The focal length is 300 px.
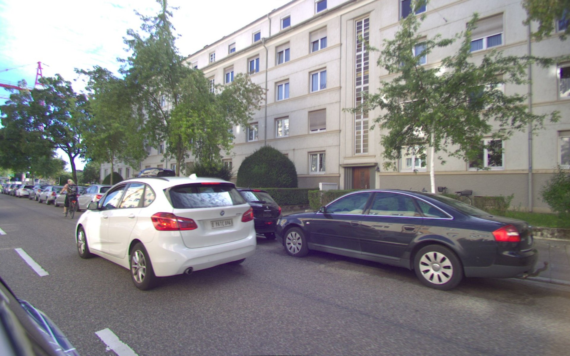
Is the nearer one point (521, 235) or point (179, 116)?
point (521, 235)

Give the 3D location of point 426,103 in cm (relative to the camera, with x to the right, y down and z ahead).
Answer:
(447, -221, 908)

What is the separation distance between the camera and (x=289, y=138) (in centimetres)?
2371

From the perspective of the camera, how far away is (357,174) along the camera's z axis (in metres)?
20.2

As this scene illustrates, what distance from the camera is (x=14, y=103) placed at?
30943 millimetres

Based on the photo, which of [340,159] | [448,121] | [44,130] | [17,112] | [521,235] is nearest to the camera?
[521,235]

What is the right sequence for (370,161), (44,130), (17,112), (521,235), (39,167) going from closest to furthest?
(521,235)
(370,161)
(17,112)
(44,130)
(39,167)

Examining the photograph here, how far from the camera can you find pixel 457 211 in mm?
4260

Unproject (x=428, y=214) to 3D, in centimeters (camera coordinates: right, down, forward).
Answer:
(219, 54, 441)

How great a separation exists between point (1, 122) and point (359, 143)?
118ft

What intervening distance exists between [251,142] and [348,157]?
9.74 metres

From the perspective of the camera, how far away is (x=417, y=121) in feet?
29.9

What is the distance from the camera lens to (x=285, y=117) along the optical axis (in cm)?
2437

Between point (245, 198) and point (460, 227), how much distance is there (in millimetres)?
3111

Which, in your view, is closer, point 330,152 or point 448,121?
point 448,121

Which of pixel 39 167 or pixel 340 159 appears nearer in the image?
pixel 340 159

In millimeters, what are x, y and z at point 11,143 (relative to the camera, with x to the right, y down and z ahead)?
(-29294, -3582, 32206)

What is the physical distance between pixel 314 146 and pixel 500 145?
47.4 ft

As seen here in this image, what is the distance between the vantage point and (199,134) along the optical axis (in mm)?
15594

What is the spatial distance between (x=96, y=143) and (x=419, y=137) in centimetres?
2607

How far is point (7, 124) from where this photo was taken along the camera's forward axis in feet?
99.8

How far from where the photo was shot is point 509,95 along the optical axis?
8.21 m

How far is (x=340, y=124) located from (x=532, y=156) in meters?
10.6
